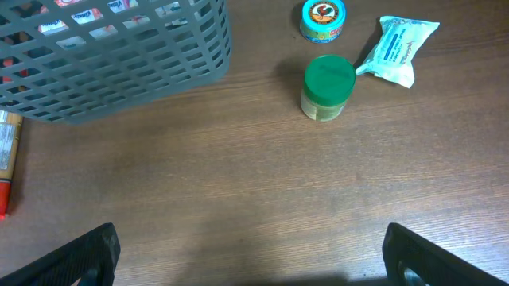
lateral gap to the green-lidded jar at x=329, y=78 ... right: 9.9cm
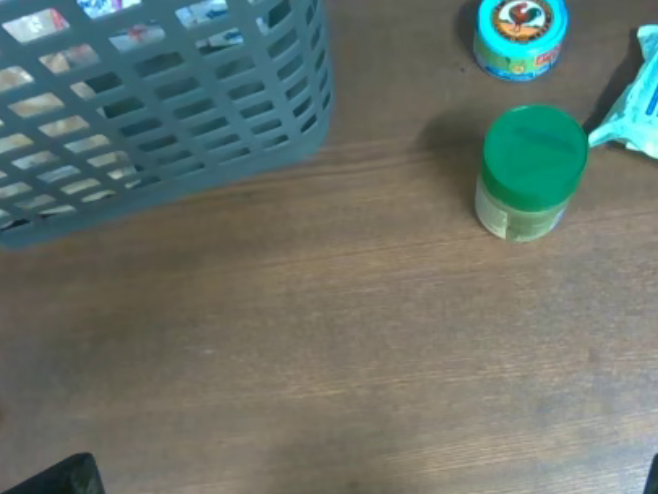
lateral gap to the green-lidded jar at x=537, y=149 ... right: 10.1cm
